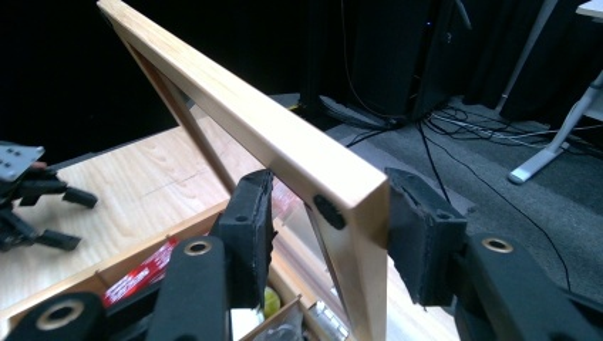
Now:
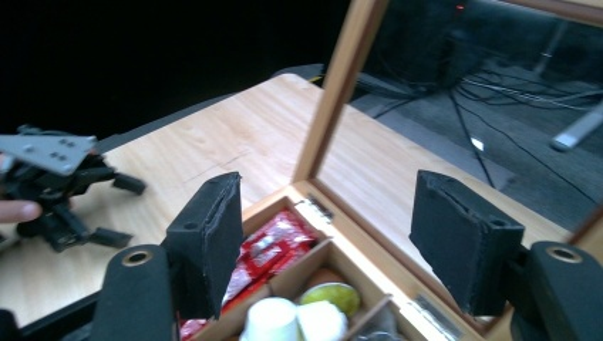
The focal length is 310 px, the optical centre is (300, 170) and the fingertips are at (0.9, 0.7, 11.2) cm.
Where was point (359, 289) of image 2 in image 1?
[279, 293]
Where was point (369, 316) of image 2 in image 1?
[279, 312]
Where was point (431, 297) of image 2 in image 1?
[327, 301]
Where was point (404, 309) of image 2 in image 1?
[310, 308]
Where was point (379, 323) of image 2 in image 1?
[288, 319]
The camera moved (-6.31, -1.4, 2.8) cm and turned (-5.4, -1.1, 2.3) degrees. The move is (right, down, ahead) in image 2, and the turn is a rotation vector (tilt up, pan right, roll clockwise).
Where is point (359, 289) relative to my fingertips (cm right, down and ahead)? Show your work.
In image 1: (279, 293)
Lens distortion: small
With the camera's turn undone = (279, 293) rotated by (5.4, 1.1, -2.3) degrees = (290, 261)
Shift in x = 290 - 359 = -69 px
Pixels from centre = 290 - 300 = -10 px
Depth = (focal length * move right - pixels from centre * move ahead) / shift = (310 * (-6.31) - (-10) * 2.8) / (-69) = (-1956.1 - (-28)) / (-69) = -1928.1 / (-69) = 27.9 cm
Right of the camera = (x - centre x) * depth / focal length = (359 - 300) * 27.9 / 310 = 5.3 cm
Down from the camera = (y - centre y) * depth / focal length = (289 - 170) * 27.9 / 310 = 10.7 cm
Offset = (right, down, depth) - fingertips = (5.3, 10.7, 27.9) - (0.9, 0.7, 11.2) = (4.4, 10.0, 16.7) cm
Would the fingertips close on that exact spot? no
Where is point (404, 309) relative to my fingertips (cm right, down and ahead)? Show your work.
In image 1: (310, 308)
Lens distortion: small
With the camera's turn undone = (310, 308) rotated by (5.4, 1.1, -2.3) degrees = (320, 274)
Shift in x = 320 - 404 = -84 px
Pixels from centre = 320 - 300 = 20 px
Depth = (focal length * move right - pixels from centre * move ahead) / shift = (310 * (-6.31) - 20 * 2.8) / (-84) = (-1956.1 - 56) / (-84) = -2012.1 / (-84) = 24.0 cm
Right of the camera = (x - centre x) * depth / focal length = (404 - 300) * 24.0 / 310 = 8.1 cm
Down from the camera = (y - centre y) * depth / focal length = (309 - 170) * 24.0 / 310 = 10.8 cm
Offset = (right, down, depth) - fingertips = (8.1, 10.8, 24.0) - (0.9, 0.7, 11.2) = (7.2, 10.1, 12.8) cm
Would the fingertips close on that exact spot? no
